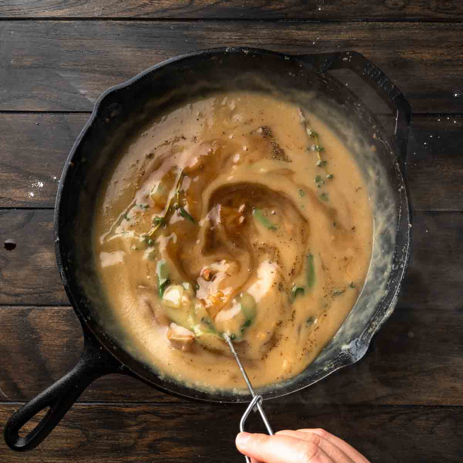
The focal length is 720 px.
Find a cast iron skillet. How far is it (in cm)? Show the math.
Position in the image: (134, 114)
Edges: (6, 425), (373, 66)
Apparent span = sqrt((373 - 6)^2 + (425 - 66)^2) = 513 px
Physical span: about 45.9 cm
Depth = focal length * physical span / apparent span = 720 * 45.9 / 513 = 64.4 cm
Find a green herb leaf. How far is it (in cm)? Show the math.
Position in the image: (162, 276)
Edges: (162, 259), (162, 296)
Apparent span = 296 - 259 = 37 px
Physical span: about 3.4 cm
Depth = focal length * physical span / apparent span = 720 * 3.4 / 37 = 66.2 cm
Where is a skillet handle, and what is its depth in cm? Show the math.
Position in the image: (59, 396)
Edges: (9, 446), (106, 350)
Apparent span = sqrt((106 - 9)^2 + (446 - 350)^2) = 136 px
Physical span: about 11.4 cm
Depth = focal length * physical span / apparent span = 720 * 11.4 / 136 = 60.4 cm
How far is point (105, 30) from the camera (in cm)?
70.0
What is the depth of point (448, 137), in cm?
70.6
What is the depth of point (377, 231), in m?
0.681
